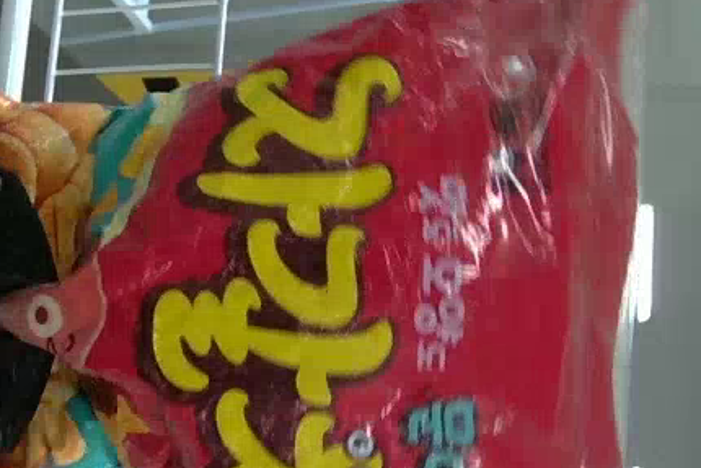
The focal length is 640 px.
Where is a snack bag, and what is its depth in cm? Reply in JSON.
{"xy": [348, 344], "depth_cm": 13.5}
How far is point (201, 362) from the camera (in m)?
0.14
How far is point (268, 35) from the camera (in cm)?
137.3
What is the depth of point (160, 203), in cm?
14.2
